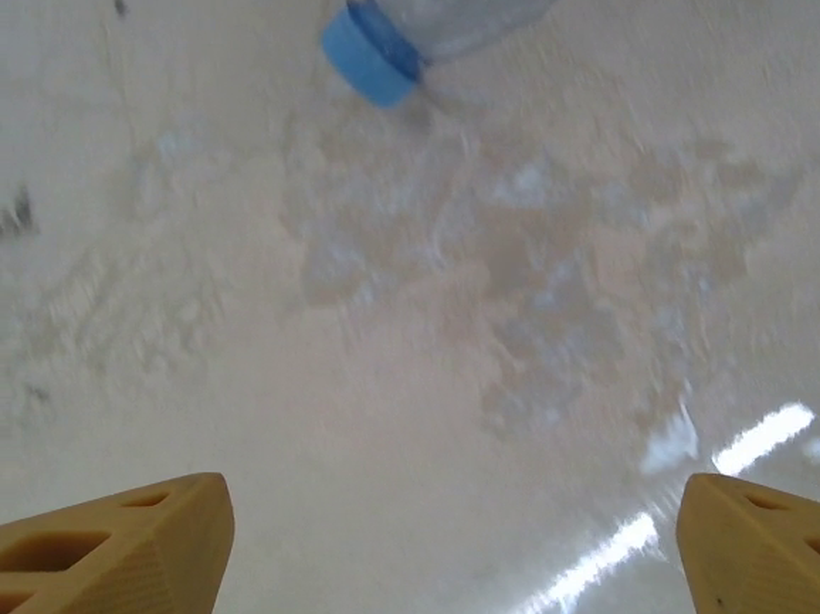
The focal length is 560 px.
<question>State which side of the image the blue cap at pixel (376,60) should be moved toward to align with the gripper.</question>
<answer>right</answer>
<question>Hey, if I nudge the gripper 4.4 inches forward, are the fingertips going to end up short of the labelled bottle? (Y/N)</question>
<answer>Y</answer>
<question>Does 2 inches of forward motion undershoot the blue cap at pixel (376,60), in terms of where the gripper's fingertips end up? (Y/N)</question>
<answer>Y</answer>
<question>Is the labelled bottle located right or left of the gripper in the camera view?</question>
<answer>left</answer>
